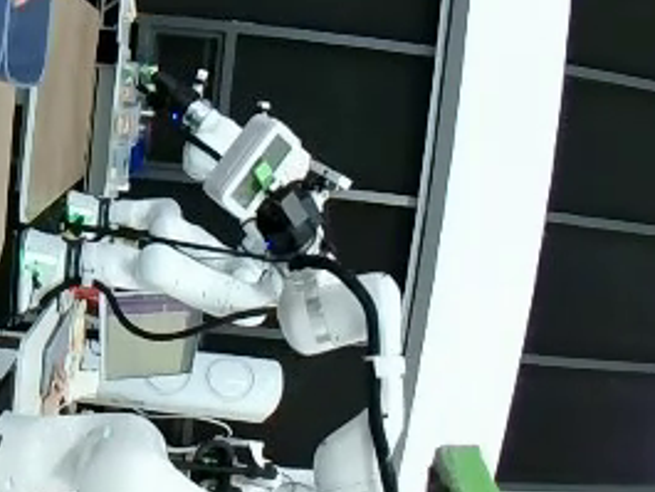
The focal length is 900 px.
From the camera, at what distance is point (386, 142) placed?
4389mm

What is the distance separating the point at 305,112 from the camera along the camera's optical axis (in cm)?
432.3

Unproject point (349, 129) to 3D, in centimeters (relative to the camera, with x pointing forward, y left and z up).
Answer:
(435.8, -11.6, 56.2)

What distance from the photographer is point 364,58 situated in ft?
14.120

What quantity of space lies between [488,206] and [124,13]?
6.395ft

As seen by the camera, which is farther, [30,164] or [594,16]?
[594,16]

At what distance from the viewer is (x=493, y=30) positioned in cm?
417.1

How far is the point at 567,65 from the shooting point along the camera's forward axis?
14.087 feet

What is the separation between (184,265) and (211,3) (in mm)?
2596

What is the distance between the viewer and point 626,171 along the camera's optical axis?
441.5cm

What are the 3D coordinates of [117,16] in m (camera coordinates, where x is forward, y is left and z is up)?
(3.939, 0.942, 1.059)

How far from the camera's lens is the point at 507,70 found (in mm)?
4213

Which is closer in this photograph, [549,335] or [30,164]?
[30,164]

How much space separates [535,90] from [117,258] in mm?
2805

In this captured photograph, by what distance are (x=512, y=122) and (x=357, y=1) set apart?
0.947 metres

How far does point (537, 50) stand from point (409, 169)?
0.861 meters

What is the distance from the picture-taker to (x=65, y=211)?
2.356 m

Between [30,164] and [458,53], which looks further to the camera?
[458,53]

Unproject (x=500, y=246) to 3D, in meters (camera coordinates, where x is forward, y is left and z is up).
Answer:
(4.350, -0.852, -0.002)

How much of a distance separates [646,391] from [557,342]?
2.055 feet

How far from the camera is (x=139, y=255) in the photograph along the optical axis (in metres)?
1.941
